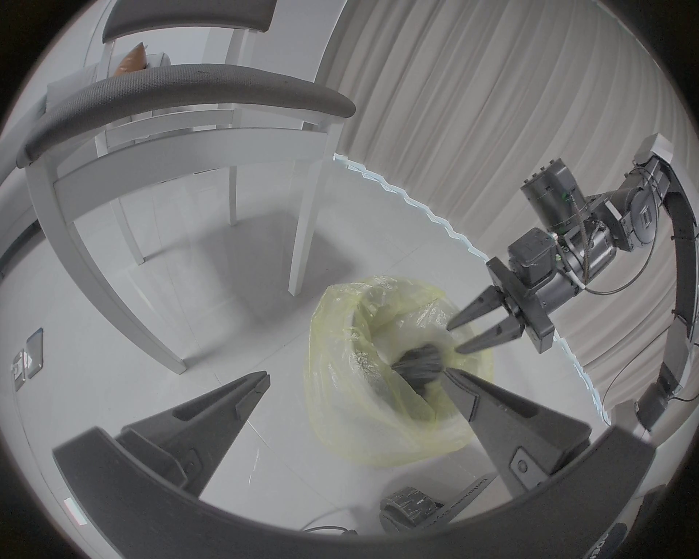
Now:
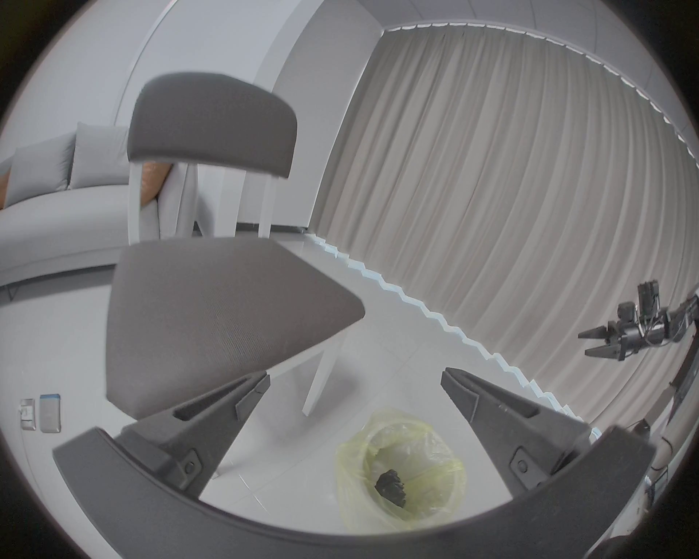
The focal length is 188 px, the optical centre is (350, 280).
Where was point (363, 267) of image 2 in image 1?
[363, 168]
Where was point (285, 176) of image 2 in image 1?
[264, 30]
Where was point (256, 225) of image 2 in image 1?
hidden
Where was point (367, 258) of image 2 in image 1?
[368, 159]
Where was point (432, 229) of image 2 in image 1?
[442, 126]
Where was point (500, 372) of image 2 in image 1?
hidden
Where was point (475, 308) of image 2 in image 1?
[484, 216]
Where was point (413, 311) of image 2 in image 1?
[416, 213]
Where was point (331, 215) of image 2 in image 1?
hidden
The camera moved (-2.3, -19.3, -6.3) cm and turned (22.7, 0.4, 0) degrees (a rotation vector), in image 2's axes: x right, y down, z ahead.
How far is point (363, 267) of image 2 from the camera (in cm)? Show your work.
Match in image 1: (363, 168)
Lens distortion: too large to triangulate
Depth ≈ 184.0 cm
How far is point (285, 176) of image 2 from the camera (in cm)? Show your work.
Match in image 1: (264, 30)
Lens distortion: too large to triangulate
Depth ≈ 44.9 cm
